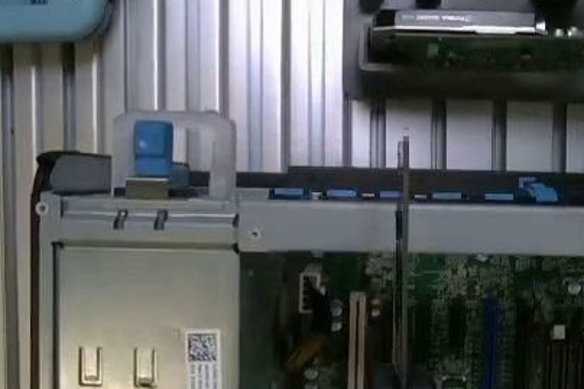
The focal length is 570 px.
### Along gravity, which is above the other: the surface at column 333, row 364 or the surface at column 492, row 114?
The surface at column 333, row 364.

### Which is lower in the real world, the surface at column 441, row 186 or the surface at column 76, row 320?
The surface at column 441, row 186.

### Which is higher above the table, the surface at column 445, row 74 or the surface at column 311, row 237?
The surface at column 311, row 237.

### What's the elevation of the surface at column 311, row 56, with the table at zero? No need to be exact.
0 centimetres.

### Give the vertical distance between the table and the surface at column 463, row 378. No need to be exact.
2 centimetres.

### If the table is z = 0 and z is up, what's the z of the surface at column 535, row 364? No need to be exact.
2 centimetres.

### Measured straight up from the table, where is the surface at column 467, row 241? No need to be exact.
17 centimetres.

